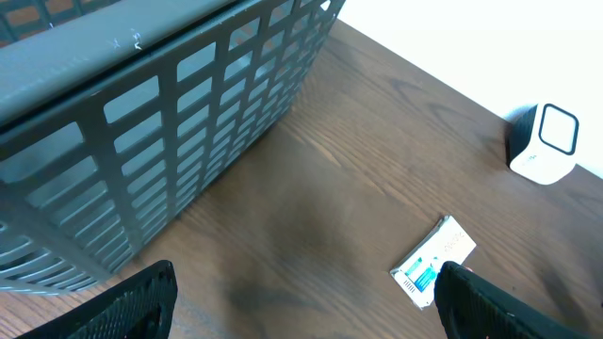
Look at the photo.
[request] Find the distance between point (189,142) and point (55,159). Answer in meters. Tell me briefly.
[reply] The Euclidean distance from point (189,142) to point (55,159) measures 0.11 meters.
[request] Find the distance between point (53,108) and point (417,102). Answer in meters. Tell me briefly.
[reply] The Euclidean distance from point (53,108) to point (417,102) measures 0.56 meters.
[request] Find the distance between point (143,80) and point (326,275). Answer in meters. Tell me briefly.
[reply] The Euclidean distance from point (143,80) to point (326,275) measures 0.29 meters.
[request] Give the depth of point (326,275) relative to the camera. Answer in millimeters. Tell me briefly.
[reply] Point (326,275) has a depth from the camera of 349 millimeters.
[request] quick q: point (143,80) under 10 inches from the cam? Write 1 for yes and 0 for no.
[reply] 1
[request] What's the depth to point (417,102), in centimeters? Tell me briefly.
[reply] The range from the camera to point (417,102) is 56 centimeters.
